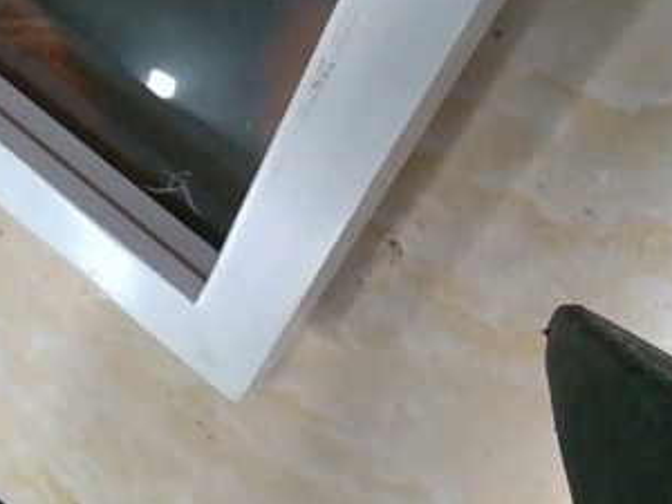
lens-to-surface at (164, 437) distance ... 31.0 centimetres
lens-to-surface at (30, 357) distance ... 32.9 centimetres
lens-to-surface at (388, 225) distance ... 21.5 centimetres
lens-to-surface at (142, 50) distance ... 21.8 centimetres
